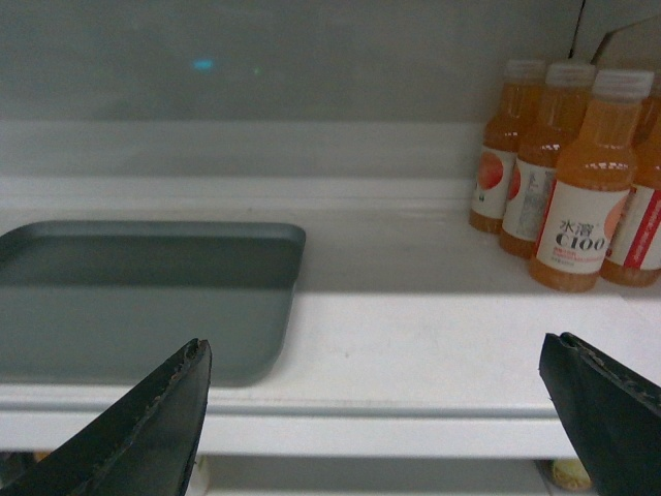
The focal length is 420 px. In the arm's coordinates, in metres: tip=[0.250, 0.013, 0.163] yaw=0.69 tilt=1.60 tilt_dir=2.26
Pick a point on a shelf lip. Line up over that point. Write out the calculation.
Shelf lip: pixel (413, 424)
Spot straight below the gripper: below the picture
Offset right in the picture ≈ 0.037 m
Offset up in the picture ≈ 0.112 m
Picture right, in the arm's axes = (cos(yaw), sin(yaw)) = (cos(0.69), sin(0.69)) = (0.771, 0.637)
Picture up, in the arm's axes = (-sin(yaw), cos(yaw)) = (-0.637, 0.771)
Move = offset right × picture right + offset up × picture up = 0.037 × (0.771, 0.637) + 0.112 × (-0.637, 0.771) = (-0.043, 0.110) m
Target = tip + move = (0.250, 0.013) + (-0.043, 0.110) = (0.207, 0.123) m
Length of the move = √((-0.043)² + 0.110²) = 0.118 m
Lined up already (within 0.02 m)? 0.118 ≥ 0.02, so no
